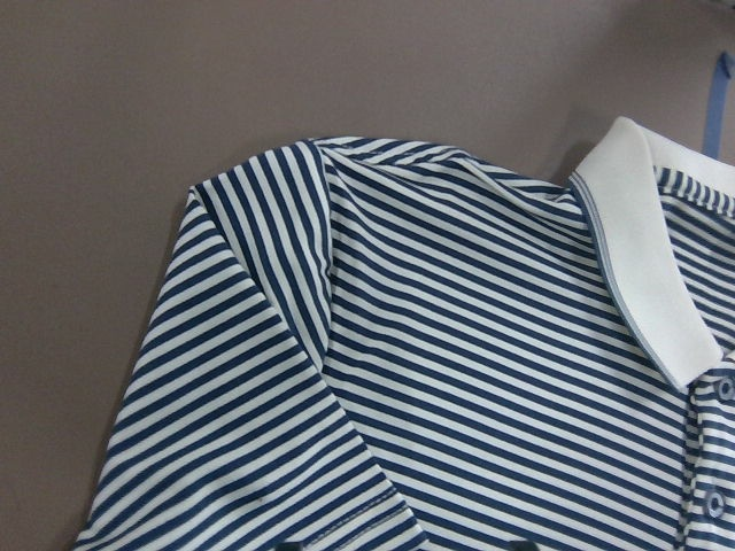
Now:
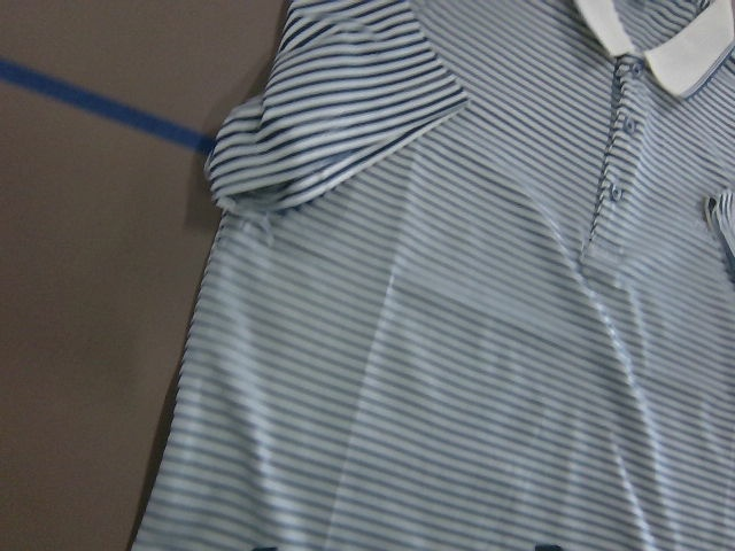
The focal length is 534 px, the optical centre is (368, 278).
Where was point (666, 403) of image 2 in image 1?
out of view
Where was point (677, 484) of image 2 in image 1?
out of view
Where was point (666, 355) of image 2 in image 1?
out of view
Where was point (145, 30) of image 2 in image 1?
out of view
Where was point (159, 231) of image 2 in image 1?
out of view
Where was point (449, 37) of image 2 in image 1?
[398, 405]
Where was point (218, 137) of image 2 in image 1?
out of view
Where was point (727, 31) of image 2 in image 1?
out of view
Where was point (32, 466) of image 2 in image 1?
out of view
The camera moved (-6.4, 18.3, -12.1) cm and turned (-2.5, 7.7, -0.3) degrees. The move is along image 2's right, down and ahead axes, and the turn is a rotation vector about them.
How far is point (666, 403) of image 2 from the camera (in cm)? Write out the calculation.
In image 1: out of view, so can't triangulate
Depth by eye ≈ 33.8 cm
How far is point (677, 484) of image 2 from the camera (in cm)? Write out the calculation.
In image 1: out of view, so can't triangulate
Depth by eye ≈ 33.1 cm
